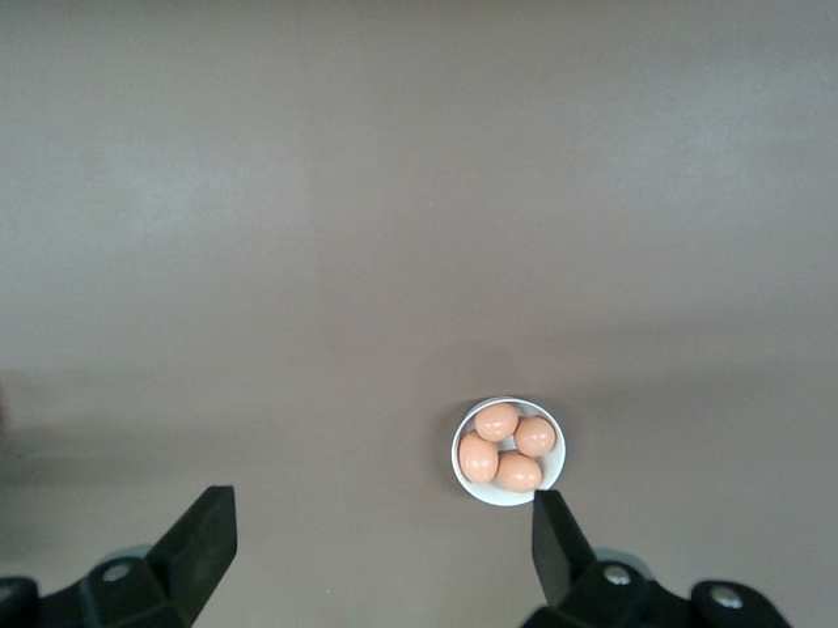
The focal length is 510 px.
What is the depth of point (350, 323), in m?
0.55
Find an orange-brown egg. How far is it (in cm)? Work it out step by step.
Location: (519, 471)
Edges: (499, 468), (541, 477)
Size in pixels = sqrt((541 - 499)^2 + (477 - 468)^2) = 43 px
Real size: about 4.5 cm
Distance = focal length * real size / size in pixels = 510 * 4.5 / 43 = 53.4 cm
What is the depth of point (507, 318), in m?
0.55
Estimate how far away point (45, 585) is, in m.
0.60
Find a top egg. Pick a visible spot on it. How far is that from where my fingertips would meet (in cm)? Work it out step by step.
Where the fingertips would meet: at (388, 500), depth: about 16.4 cm
Top egg: at (495, 421), depth: about 51.4 cm
Ahead = object depth - fingertip depth = 51.4 - 16.4 = 35.0 cm
Right of the fingertips: about 8.5 cm
Down from the fingertips: about 4.8 cm
Total distance = sqrt(ahead^2 + right^2 + down^2) = sqrt(35.0^2 + 8.5^2 + 4.8^2) = 36.3 cm
